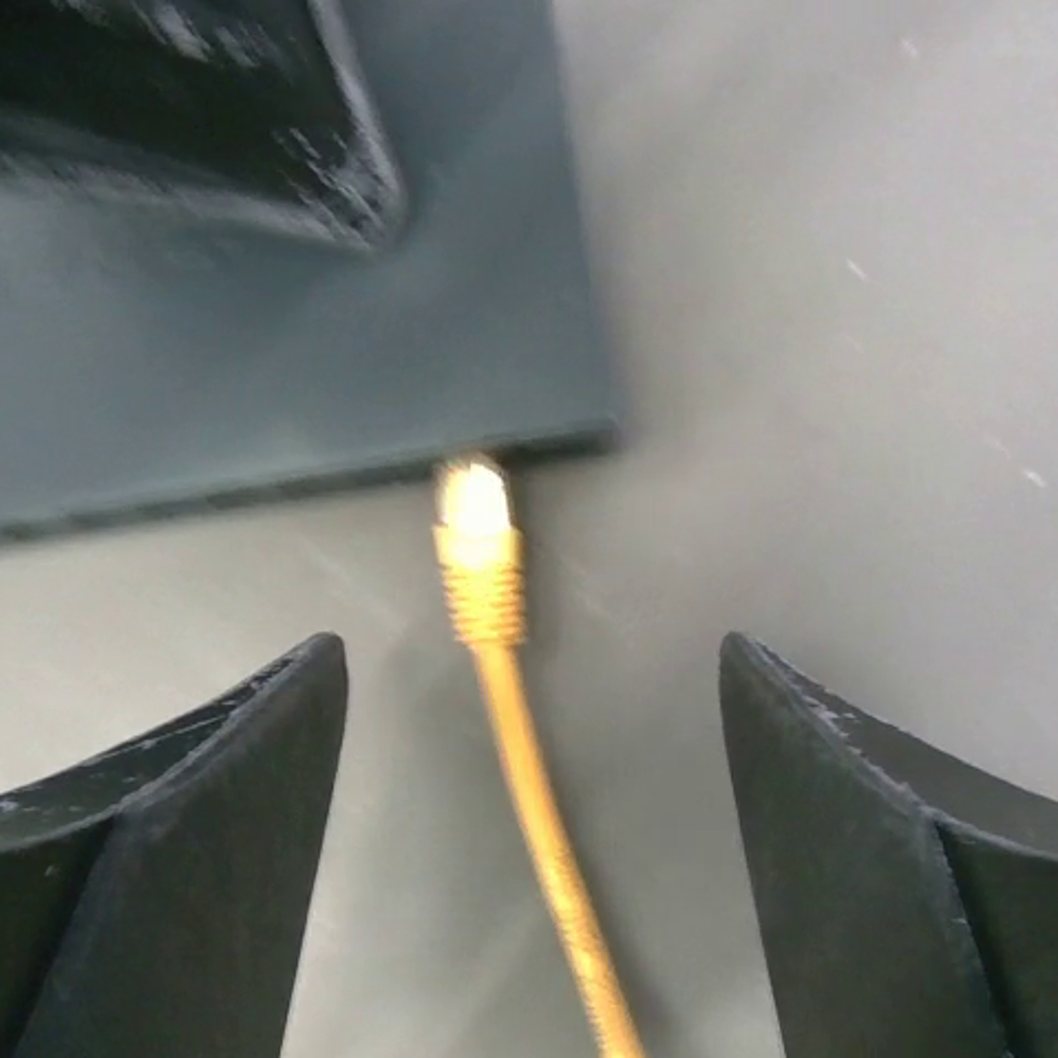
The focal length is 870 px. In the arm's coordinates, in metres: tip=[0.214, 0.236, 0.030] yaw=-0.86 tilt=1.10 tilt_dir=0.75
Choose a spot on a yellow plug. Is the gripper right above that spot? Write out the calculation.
Yellow plug: pixel (478, 540)
Where the gripper would land: (542, 665)
Offset right in the picture ≈ -0.011 m
Offset up in the picture ≈ 0.023 m
Picture right, in the arm's axes = (cos(yaw), sin(yaw)) = (cos(-0.86), sin(-0.86)) = (0.652, -0.758)
Picture up, in the arm's axes = (-sin(yaw), cos(yaw)) = (0.758, 0.652)
Move = offset right × picture right + offset up × picture up = -0.011 × (0.652, -0.758) + 0.023 × (0.758, 0.652) = (0.010, 0.023) m
Goal = tip + move = (0.214, 0.236) + (0.010, 0.023) = (0.224, 0.259) m
Distance to move = √(0.010² + 0.023²) = 0.025 m
Lined up (within 0.02 m)? 0.025 ≥ 0.02, so no
